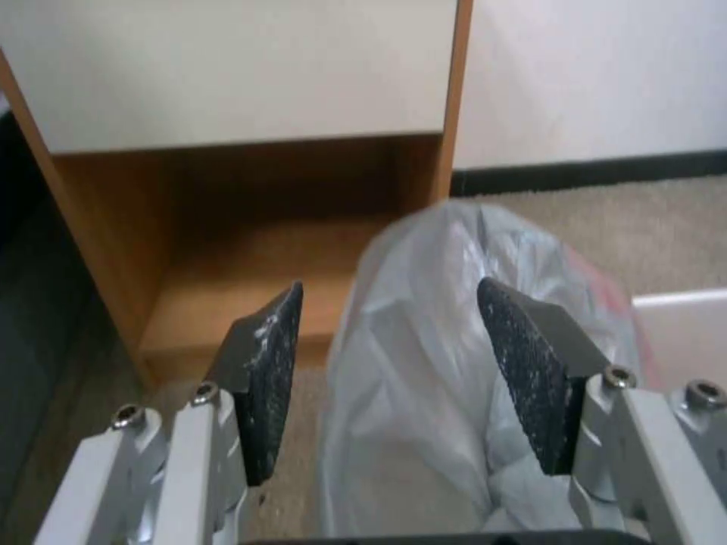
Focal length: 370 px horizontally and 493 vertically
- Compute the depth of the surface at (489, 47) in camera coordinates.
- About 66 centimeters from the camera.
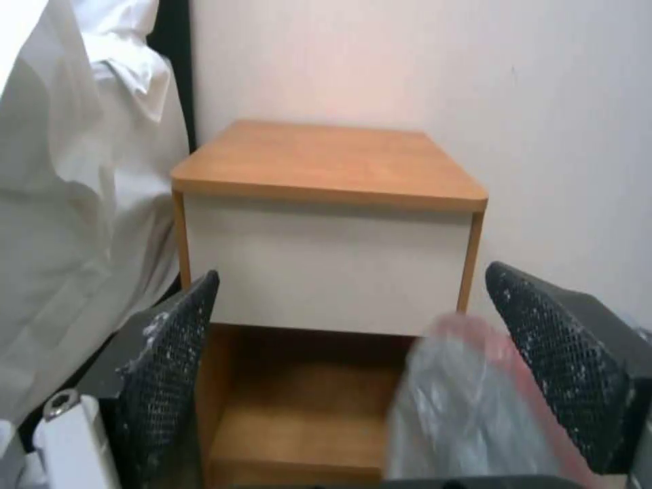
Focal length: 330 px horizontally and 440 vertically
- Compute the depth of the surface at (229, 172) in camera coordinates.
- About 43 centimeters from the camera.
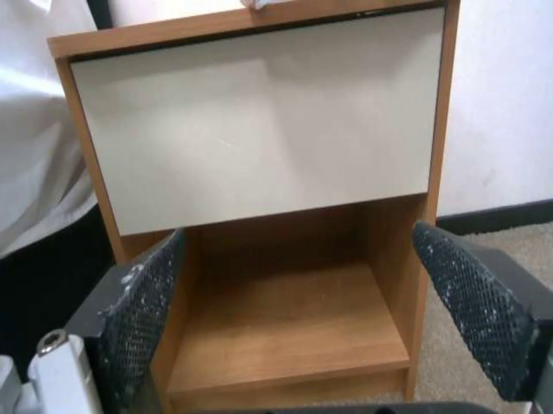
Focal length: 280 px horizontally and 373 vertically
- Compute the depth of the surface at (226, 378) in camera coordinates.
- About 44 centimeters from the camera.
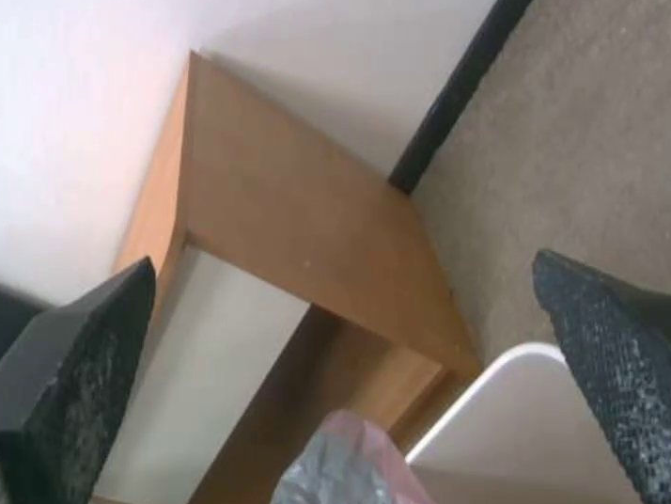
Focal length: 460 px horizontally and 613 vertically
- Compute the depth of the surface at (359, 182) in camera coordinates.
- About 76 centimeters from the camera.
